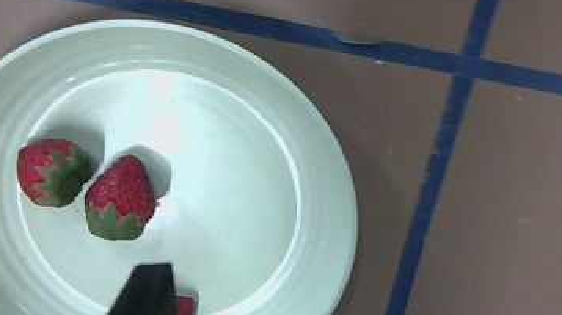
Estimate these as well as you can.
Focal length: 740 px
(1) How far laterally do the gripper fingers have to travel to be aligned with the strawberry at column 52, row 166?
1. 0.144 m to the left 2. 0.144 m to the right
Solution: 1
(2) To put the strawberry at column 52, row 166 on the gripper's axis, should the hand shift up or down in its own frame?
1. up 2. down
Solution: 2
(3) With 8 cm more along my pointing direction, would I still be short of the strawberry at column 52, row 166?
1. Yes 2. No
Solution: 1
